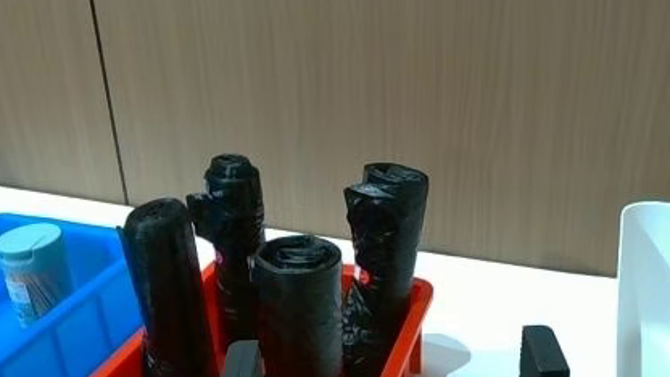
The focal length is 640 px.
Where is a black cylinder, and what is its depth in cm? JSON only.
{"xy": [177, 371], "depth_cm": 39.3}
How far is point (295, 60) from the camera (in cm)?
63.3
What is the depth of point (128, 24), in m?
0.679
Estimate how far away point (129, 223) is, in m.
0.370
